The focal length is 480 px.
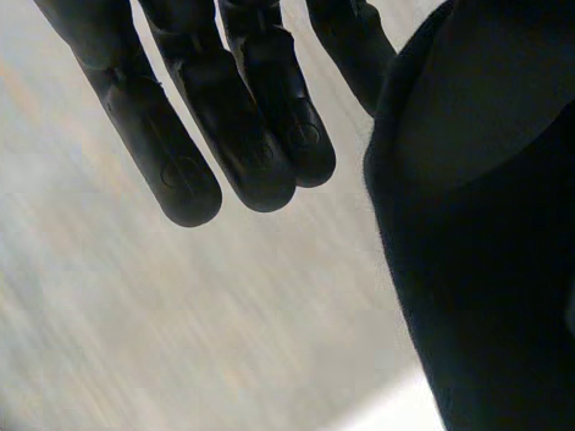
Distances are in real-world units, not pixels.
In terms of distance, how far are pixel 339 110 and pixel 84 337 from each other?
16.93 inches

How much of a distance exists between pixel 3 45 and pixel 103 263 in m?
0.289

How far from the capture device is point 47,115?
60.0 centimetres

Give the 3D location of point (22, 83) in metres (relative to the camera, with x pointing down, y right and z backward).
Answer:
(-0.160, -0.320, -0.598)

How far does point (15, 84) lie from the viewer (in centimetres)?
59.7

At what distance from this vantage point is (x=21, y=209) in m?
0.596

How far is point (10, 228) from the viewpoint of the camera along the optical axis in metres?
0.595

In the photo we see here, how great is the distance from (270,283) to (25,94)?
0.378 meters

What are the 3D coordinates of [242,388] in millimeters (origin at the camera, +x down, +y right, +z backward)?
(221, -57, -613)

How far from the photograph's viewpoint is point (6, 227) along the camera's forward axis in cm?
59.4

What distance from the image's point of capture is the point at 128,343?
60.3cm

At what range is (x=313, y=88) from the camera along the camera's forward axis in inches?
24.80

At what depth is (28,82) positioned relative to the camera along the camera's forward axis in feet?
1.965

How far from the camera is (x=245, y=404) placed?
613 millimetres

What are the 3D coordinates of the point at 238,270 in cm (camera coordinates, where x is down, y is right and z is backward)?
(7.0, -6.1, -61.6)

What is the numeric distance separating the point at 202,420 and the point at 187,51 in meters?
0.567

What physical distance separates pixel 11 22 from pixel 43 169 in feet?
0.598

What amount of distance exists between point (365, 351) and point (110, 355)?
0.322 metres
